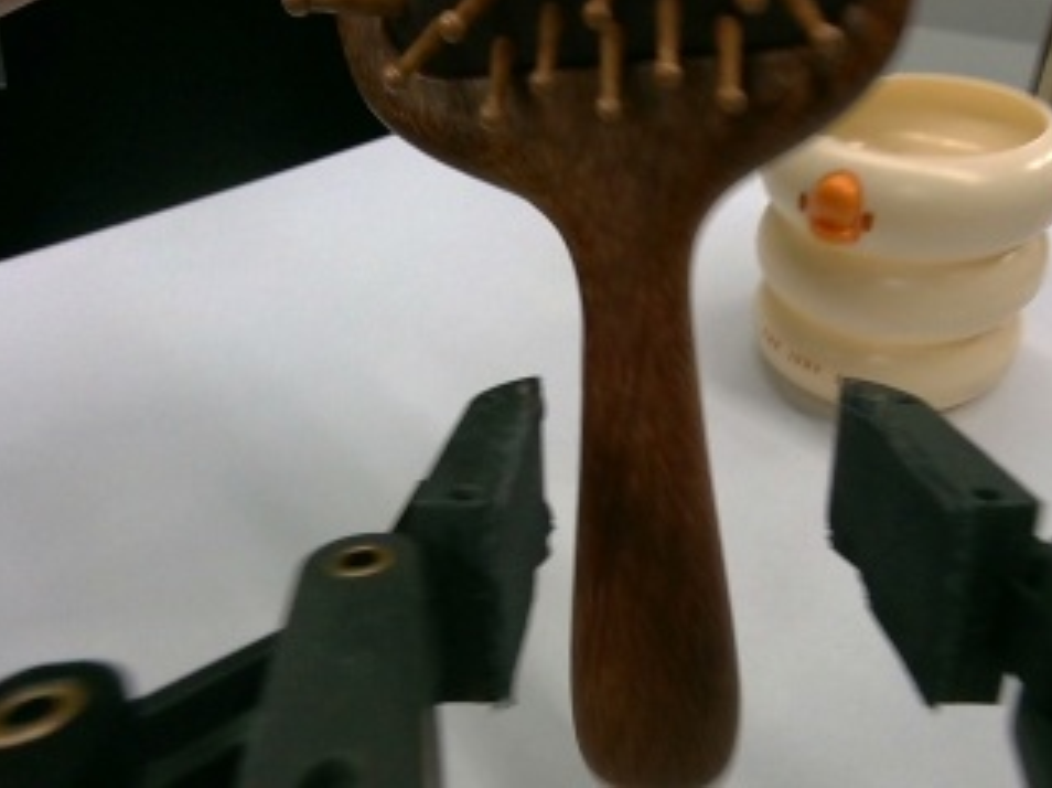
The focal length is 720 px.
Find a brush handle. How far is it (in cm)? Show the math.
Position in the image: (656, 643)
Endpoints: (579, 503), (711, 503)
Apparent size = 711 − 579 = 132 px
Physical size ≈ 1.7 cm
Depth = focal length × physical size ÷ apparent size = 720 × 1.7 ÷ 132 = 9.3 cm
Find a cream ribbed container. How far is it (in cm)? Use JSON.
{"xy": [924, 193], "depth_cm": 21.2}
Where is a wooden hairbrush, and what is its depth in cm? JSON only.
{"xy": [607, 100], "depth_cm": 8.0}
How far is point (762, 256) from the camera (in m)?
0.27
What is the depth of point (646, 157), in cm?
8.4
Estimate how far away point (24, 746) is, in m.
0.05
